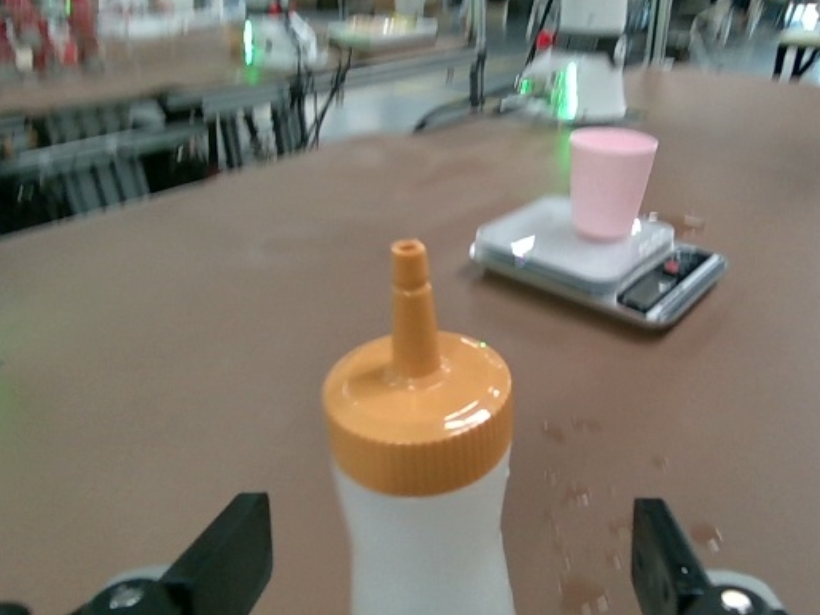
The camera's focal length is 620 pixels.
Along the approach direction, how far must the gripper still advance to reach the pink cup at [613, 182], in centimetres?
About 36.9 centimetres, forward only.
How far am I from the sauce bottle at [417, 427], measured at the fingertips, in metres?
It's 0.028 metres.
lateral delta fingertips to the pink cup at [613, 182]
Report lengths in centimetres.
About 11.2 centimetres right.
